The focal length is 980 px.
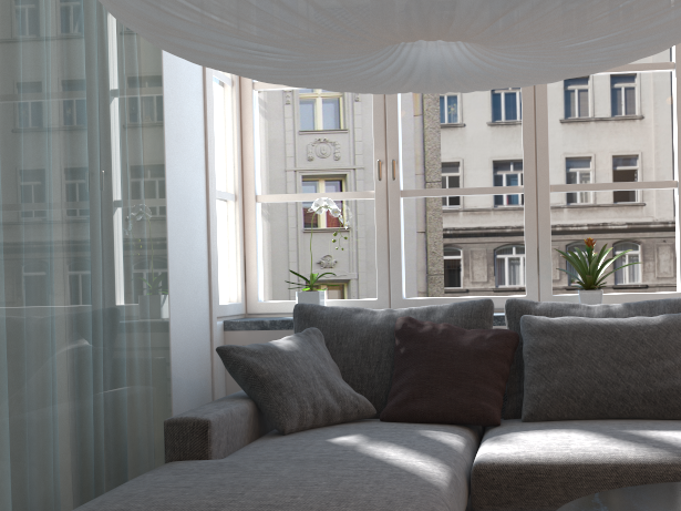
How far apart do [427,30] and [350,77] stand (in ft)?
1.49

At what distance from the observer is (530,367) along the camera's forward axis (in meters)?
3.59

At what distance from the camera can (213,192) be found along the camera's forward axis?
4.25 meters

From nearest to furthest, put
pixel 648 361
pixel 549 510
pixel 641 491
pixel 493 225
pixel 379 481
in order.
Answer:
1. pixel 641 491
2. pixel 379 481
3. pixel 549 510
4. pixel 648 361
5. pixel 493 225

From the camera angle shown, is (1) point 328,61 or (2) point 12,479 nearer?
(1) point 328,61

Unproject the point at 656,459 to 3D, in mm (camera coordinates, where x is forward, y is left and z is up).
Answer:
(2865, -950, -614)

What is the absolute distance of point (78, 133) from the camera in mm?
3081

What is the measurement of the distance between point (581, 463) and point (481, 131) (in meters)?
58.9

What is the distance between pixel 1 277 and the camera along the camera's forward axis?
2.63 meters

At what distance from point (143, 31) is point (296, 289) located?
61575mm

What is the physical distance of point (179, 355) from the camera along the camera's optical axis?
3840mm

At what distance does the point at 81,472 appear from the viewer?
301 centimetres

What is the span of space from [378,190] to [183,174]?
3.29ft

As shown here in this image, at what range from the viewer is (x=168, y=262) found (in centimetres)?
376

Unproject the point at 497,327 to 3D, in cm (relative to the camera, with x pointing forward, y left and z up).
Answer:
(413, -67, -31)

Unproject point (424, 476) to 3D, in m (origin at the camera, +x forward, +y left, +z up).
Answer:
(2.65, -0.23, -0.60)

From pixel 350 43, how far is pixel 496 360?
6.34 ft

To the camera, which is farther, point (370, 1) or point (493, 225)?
point (493, 225)

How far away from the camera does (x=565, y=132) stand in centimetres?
5840

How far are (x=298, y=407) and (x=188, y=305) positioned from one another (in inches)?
29.1

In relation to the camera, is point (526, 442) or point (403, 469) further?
point (526, 442)

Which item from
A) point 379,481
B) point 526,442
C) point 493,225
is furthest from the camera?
point 493,225

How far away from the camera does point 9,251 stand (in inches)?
105
